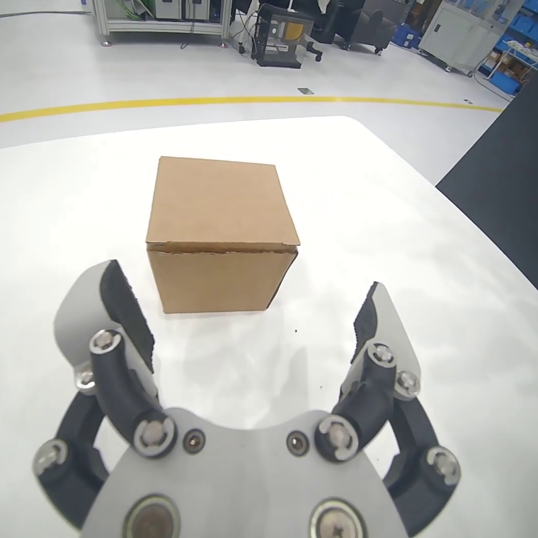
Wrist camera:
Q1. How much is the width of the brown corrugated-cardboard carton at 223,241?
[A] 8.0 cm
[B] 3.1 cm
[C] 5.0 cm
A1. [A]

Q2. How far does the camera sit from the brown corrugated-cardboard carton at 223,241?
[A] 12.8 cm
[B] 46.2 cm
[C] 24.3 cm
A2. [A]

